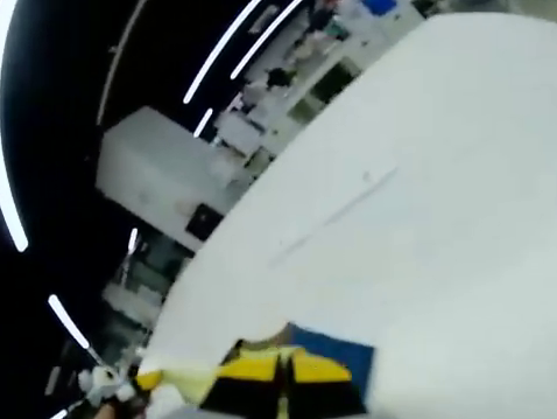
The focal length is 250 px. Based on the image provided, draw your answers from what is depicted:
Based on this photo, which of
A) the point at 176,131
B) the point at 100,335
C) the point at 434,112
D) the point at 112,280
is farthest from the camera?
the point at 112,280

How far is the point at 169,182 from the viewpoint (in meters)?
2.647

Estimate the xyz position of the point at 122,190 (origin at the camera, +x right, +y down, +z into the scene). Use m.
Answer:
(-2.065, -0.305, 2.790)

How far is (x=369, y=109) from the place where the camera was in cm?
48.9

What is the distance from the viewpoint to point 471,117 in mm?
211

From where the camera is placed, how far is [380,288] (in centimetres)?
20.6

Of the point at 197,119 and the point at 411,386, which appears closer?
the point at 411,386

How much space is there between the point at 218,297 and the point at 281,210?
277 mm

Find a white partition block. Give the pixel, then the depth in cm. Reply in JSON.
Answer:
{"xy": [157, 176], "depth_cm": 262.5}

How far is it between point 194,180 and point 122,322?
14.736 ft

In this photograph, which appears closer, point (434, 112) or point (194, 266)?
point (434, 112)

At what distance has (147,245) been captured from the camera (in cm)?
504.0

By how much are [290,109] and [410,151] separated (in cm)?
217.1

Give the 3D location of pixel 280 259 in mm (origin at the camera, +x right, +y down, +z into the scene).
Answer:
(3, 89, 427)

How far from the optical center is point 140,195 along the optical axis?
279.5 cm

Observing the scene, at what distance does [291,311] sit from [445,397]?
228 mm

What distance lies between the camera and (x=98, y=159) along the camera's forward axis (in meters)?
2.569

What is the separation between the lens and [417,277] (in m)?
0.177
